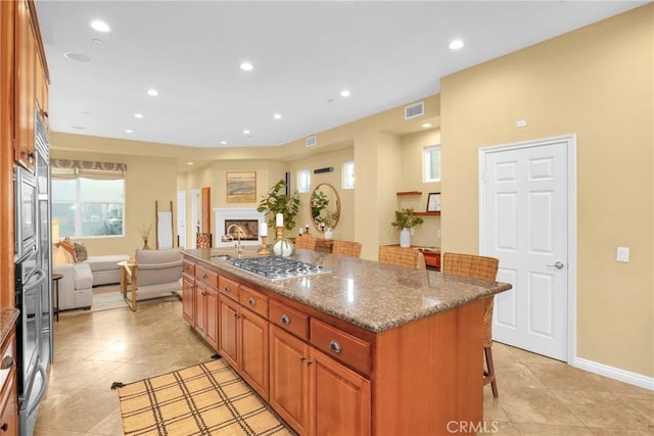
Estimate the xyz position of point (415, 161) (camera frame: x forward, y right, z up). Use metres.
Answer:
(5.84, 1.53, 0.97)

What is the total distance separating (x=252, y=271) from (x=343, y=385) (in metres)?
1.20

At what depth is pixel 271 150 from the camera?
8.34m

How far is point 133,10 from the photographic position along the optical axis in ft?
9.00

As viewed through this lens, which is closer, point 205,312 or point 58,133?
point 205,312

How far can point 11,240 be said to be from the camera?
1755 millimetres

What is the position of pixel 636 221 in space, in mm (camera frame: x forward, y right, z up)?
(2789, 2562, -25)

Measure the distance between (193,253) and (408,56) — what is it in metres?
3.18

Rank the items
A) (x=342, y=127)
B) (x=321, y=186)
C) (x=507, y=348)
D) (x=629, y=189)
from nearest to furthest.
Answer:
(x=629, y=189)
(x=507, y=348)
(x=342, y=127)
(x=321, y=186)

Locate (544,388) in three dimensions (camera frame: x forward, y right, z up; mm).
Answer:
(2719, 1754, -1379)

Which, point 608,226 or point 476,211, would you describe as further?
point 476,211

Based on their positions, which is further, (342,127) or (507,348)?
(342,127)

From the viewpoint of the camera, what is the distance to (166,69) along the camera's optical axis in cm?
387

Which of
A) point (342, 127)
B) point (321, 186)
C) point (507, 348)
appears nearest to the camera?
point (507, 348)

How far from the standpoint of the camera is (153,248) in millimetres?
8172

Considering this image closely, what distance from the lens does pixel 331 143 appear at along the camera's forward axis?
669 centimetres

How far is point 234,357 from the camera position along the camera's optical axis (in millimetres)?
2754

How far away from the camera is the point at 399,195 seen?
5.93 m

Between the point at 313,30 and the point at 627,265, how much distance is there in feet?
11.2

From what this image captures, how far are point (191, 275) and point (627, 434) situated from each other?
3856 millimetres

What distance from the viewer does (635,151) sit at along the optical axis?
279cm

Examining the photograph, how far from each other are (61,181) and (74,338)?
5.05 metres

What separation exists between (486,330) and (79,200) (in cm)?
849
